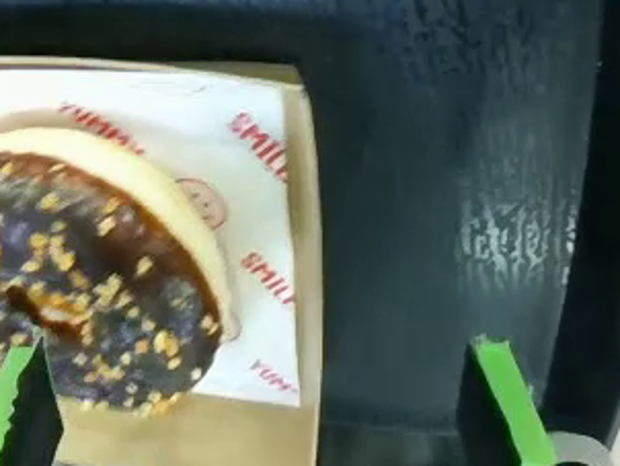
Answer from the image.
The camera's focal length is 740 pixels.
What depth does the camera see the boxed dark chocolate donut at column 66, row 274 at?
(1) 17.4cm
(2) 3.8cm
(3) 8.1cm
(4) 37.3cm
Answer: (1)
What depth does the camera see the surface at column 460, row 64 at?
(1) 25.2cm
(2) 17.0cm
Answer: (2)
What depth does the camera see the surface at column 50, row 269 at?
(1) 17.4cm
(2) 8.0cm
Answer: (1)
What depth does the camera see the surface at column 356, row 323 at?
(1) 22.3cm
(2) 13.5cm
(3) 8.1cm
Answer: (1)
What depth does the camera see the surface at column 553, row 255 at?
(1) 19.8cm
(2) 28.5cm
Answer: (1)
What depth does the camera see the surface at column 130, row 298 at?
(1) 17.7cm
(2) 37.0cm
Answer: (1)
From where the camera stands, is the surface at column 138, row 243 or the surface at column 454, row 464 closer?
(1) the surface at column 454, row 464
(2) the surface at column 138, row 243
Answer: (2)
